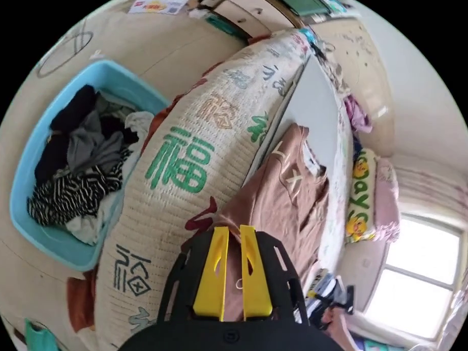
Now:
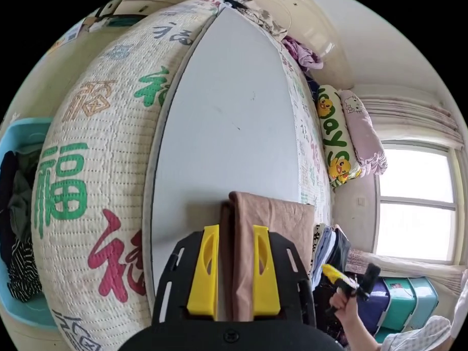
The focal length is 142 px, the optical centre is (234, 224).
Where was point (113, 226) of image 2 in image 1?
[211, 209]
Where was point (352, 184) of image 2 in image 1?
[363, 245]
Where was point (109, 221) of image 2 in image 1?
[210, 205]
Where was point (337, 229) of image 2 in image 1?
[337, 279]
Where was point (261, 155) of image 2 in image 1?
[302, 200]
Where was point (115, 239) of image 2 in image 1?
[209, 218]
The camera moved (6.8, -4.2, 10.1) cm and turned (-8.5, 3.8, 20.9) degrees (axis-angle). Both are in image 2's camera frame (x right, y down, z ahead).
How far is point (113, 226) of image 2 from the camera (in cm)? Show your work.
Same point in image 1: (211, 209)
Lens distortion: too large to triangulate
Depth ≈ 12.4 cm
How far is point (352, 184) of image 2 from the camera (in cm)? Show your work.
Same point in image 1: (363, 245)
Lens distortion: too large to triangulate
Depth ≈ 126.3 cm
